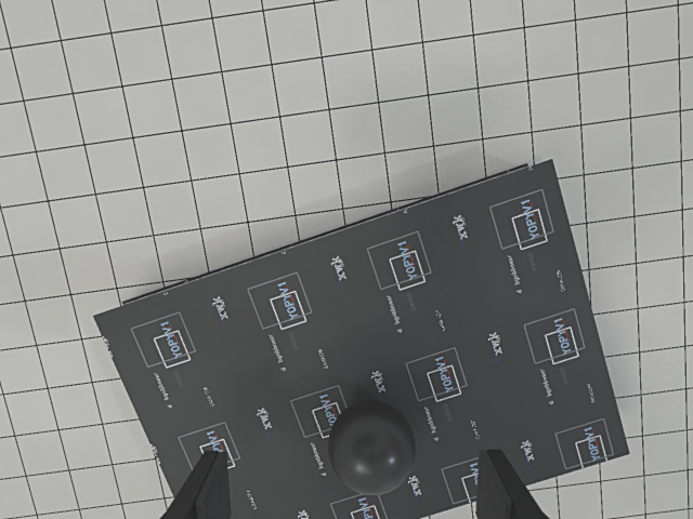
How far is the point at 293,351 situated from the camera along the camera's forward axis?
0.209 meters

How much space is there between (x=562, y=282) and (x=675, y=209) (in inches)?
3.32

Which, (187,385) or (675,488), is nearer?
(187,385)

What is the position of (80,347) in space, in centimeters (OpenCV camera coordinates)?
(-14.8, 4.9, 23.7)

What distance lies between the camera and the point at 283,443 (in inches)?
8.50

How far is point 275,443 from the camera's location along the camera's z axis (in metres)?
0.216

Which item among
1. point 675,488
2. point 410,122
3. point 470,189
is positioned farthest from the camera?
point 675,488

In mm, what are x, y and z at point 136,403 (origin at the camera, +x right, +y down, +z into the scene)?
(-104, 72, 212)

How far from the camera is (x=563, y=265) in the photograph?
0.203 m

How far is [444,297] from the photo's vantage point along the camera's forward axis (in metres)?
0.205

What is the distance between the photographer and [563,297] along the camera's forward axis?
0.673ft

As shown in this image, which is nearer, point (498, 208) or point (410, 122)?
point (498, 208)

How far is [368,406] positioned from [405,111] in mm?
146

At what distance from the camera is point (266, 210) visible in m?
0.226

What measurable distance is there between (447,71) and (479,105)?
23mm

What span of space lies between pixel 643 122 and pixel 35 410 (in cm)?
36.6

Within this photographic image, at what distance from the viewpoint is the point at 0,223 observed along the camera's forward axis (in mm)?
226
